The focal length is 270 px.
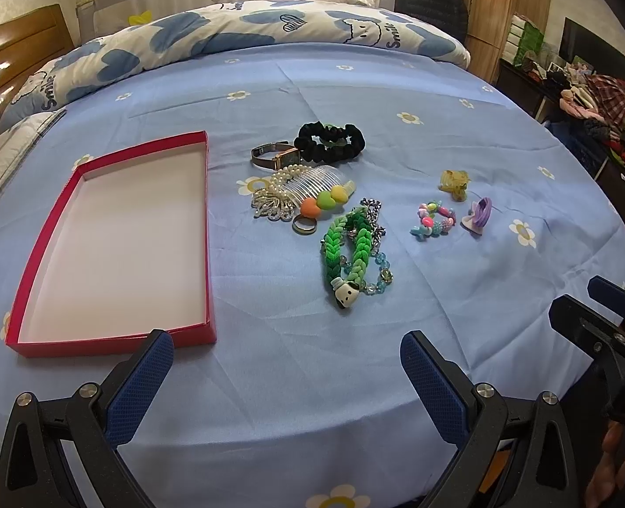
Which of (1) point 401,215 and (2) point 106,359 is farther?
(1) point 401,215

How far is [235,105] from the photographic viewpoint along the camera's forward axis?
42.0 centimetres

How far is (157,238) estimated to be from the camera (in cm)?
23.1

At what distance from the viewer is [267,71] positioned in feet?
1.795

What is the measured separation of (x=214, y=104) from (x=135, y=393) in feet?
1.632

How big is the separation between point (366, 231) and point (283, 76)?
20.02 inches

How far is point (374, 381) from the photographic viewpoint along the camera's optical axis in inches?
6.47

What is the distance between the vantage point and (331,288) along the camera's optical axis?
210 millimetres

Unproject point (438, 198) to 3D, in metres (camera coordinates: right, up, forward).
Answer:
(0.152, 0.066, 0.296)

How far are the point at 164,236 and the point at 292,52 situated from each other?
2.488 ft

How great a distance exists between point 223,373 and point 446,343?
16.3 centimetres

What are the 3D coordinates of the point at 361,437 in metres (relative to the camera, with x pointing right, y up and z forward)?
(0.034, -0.114, 0.141)

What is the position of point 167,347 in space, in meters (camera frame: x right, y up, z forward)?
(-0.060, -0.040, 0.098)

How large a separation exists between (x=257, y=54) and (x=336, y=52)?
256mm

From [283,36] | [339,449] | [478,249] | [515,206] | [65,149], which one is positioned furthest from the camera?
[283,36]

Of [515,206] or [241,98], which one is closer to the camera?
[515,206]

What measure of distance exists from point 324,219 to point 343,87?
40.5cm

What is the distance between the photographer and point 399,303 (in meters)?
0.203

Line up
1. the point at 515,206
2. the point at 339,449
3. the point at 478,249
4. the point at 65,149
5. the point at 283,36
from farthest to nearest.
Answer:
the point at 283,36 > the point at 65,149 > the point at 515,206 > the point at 478,249 > the point at 339,449

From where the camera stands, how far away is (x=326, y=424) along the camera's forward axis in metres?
0.145

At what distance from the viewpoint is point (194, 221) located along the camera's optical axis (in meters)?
0.247

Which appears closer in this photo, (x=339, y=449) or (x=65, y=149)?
(x=339, y=449)

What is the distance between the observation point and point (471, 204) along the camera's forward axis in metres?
0.295
